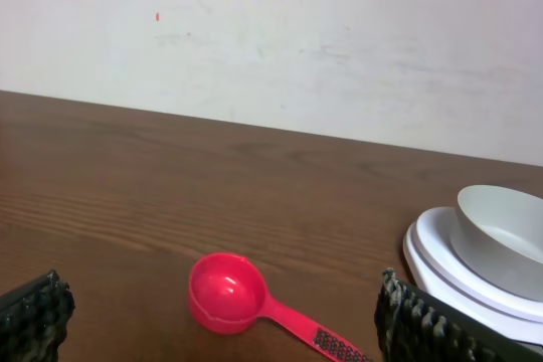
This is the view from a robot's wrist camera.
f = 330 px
Question: Camera view: the bowl near (487, 216) left or right of the gripper? Answer in a sentence.
Answer: To line up with the bowl near (487, 216), the gripper must shift right.

Question: Camera view: the scale near (513, 315) left or right of the gripper? Answer in a sentence.
Answer: To line up with the scale near (513, 315), the gripper must shift right.

Question: How far in the gripper's pointing direction does the bowl near (487, 216) lie beyond the fingertips (cm)? Answer in a sentence.
Answer: Ignoring sideways offset, the bowl near (487, 216) is ahead of the fingertips along the tool axis by 21.6 centimetres.

Question: need the TCP aimed at the scale near (513, 315), camera frame up or down? Answer in a sentence.
Answer: The gripper, to aim squarely at the scale near (513, 315), must move in the image down.

Question: In the approach direction, what's the distance between the fingertips and the scale near (513, 315) (cm)? Answer in a sentence.
Answer: Along the gripper's pointing direction, the scale near (513, 315) lies ahead of the fingertips by 12.4 centimetres.

